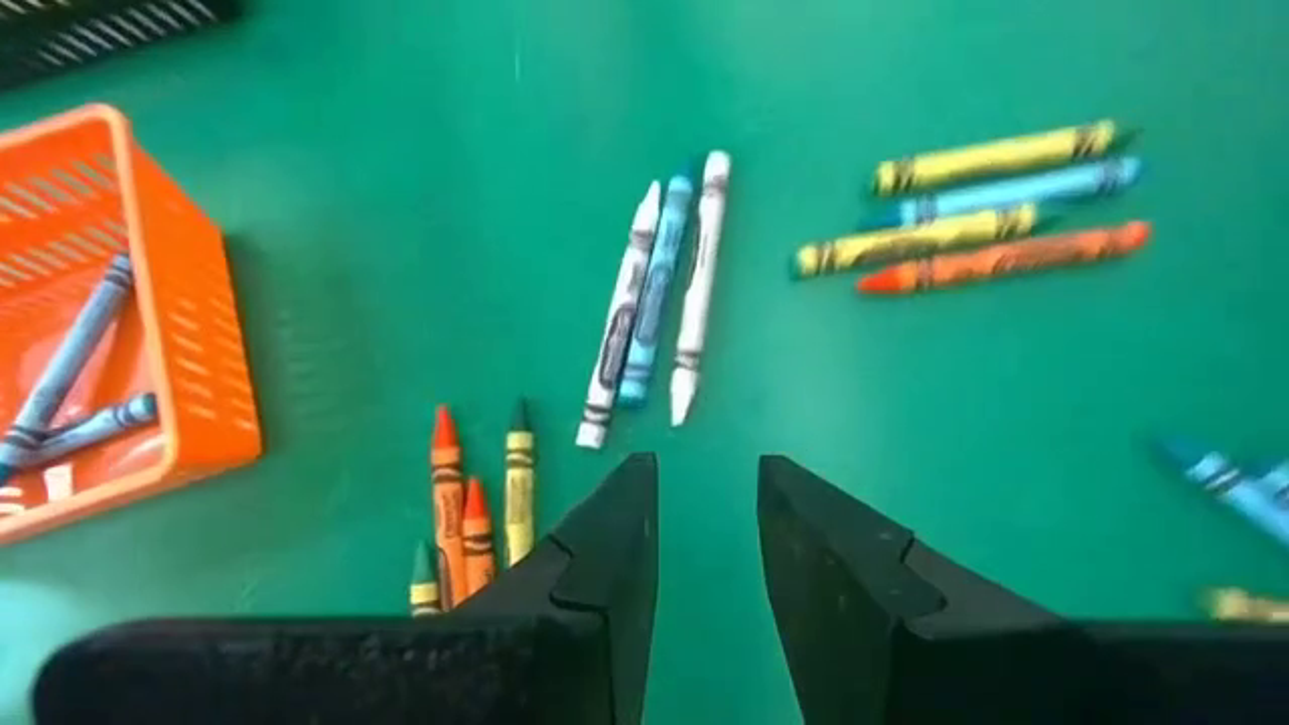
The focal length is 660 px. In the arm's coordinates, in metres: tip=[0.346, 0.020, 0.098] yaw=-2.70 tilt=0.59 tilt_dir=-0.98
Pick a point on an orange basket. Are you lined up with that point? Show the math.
Orange basket: pixel (95, 204)
Spot straight below the gripper: (714, 502)
Offset right in the image ≈ -0.199 m
Offset up in the image ≈ 0.095 m
Image right, in the arm's axes = (cos(yaw), sin(yaw)) = (cos(-2.70), sin(-2.70)) = (-0.904, -0.427)
Image up, in the arm's axes = (-sin(yaw), cos(yaw)) = (0.427, -0.904)
Move = offset right * image right + offset up * image up = -0.199 * (-0.904, -0.427) + 0.095 * (0.427, -0.904) = (0.220, -0.001) m
Goal = tip + move = (0.346, 0.020) + (0.220, -0.001) = (0.566, 0.019) m
Length of the move = sqrt(0.220^2 + (-0.001)^2) = 0.220 m
Lined up (within 0.02 m)? 0.220 >= 0.02, so no
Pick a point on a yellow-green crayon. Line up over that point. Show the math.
Yellow-green crayon: pixel (889, 244)
Spot straight below the gripper: (714, 502)
Offset right in the image ≈ 0.059 m
Offset up in the image ≈ 0.082 m
Image right, in the arm's axes = (cos(yaw), sin(yaw)) = (cos(-2.70), sin(-2.70)) = (-0.904, -0.427)
Image up, in the arm's axes = (-sin(yaw), cos(yaw)) = (0.427, -0.904)
Move = offset right * image right + offset up * image up = 0.059 * (-0.904, -0.427) + 0.082 * (0.427, -0.904) = (-0.018, -0.099) m
Goal = tip + move = (0.346, 0.020) + (-0.018, -0.099) = (0.328, -0.079) m
Length of the move = sqrt((-0.018)^2 + (-0.099)^2) = 0.101 m
Already lined up (within 0.02 m)? 0.101 >= 0.02, so no
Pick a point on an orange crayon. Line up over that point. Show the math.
Orange crayon: pixel (1080, 248)
Spot straight below the gripper: (714, 502)
Offset right in the image ≈ 0.120 m
Offset up in the image ≈ 0.079 m
Image right, in the arm's axes = (cos(yaw), sin(yaw)) = (cos(-2.70), sin(-2.70)) = (-0.904, -0.427)
Image up, in the arm's axes = (-sin(yaw), cos(yaw)) = (0.427, -0.904)
Move = offset right * image right + offset up * image up = 0.120 * (-0.904, -0.427) + 0.079 * (0.427, -0.904) = (-0.075, -0.123) m
Goal = tip + move = (0.346, 0.020) + (-0.075, -0.123) = (0.271, -0.103) m
Length of the move = sqrt((-0.075)^2 + (-0.123)^2) = 0.144 m
Already lined up (within 0.02 m)? 0.144 >= 0.02, so no
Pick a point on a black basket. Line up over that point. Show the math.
Black basket: pixel (61, 33)
Spot straight below the gripper: (714, 502)
Offset right in the image ≈ -0.234 m
Offset up in the image ≈ 0.168 m
Image right, in the arm's axes = (cos(yaw), sin(yaw)) = (cos(-2.70), sin(-2.70)) = (-0.904, -0.427)
Image up, in the arm's axes = (-sin(yaw), cos(yaw)) = (0.427, -0.904)
Move = offset right * image right + offset up * image up = -0.234 * (-0.904, -0.427) + 0.168 * (0.427, -0.904) = (0.283, -0.052) m
Goal = tip + move = (0.346, 0.020) + (0.283, -0.052) = (0.629, -0.032) m
Length of the move = sqrt(0.283^2 + (-0.052)^2) = 0.288 m
Already lined up (within 0.02 m)? 0.288 >= 0.02, so no
